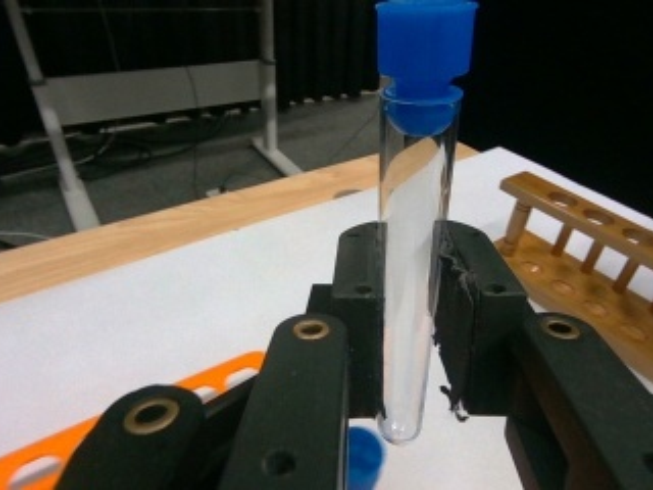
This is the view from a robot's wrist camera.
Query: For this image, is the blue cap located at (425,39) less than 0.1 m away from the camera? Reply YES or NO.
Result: YES.
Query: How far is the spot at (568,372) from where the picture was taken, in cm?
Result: ~5.8 cm.
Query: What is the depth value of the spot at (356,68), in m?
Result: ~2.505 m.
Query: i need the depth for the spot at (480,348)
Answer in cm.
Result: ~7.5 cm.
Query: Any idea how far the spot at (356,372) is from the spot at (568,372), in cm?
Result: ~3.7 cm.
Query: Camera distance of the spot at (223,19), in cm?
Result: ~195.8 cm.
